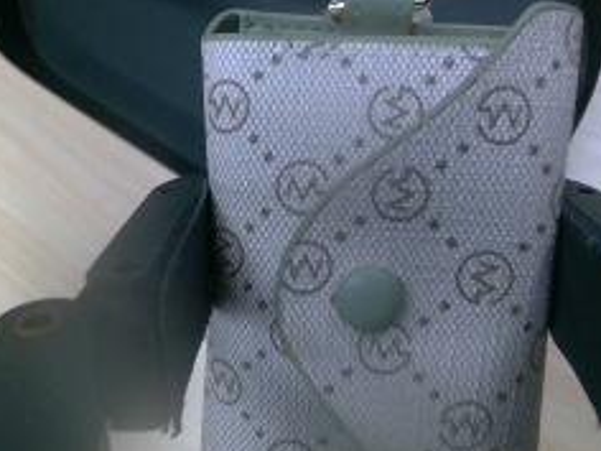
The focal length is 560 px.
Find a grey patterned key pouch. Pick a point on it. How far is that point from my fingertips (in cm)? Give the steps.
Where the fingertips would meet: pixel (363, 210), depth ≈ 11.2 cm
Grey patterned key pouch: pixel (390, 121), depth ≈ 7.6 cm
Ahead = object depth - fingertip depth = 7.6 - 11.2 = -3.6 cm
Right of the fingertips ≈ 0.1 cm
Down from the fingertips ≈ -1.4 cm
Straight-line distance = √(ahead² + right² + down²) = √((-3.6)² + 0.1² + (-1.4)²) = 3.9 cm
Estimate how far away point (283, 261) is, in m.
0.080
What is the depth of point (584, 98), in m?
0.186
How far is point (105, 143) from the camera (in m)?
0.268
